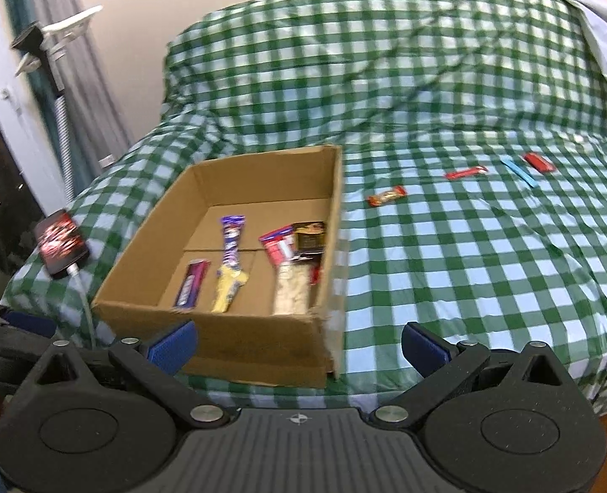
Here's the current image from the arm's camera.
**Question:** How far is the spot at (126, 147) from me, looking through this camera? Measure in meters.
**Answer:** ~1.010 m

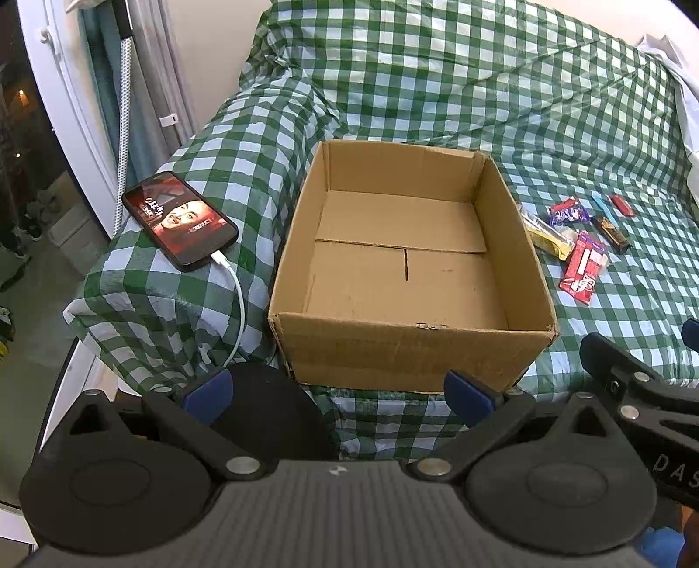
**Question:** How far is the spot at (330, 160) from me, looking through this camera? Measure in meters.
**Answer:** ~0.502 m

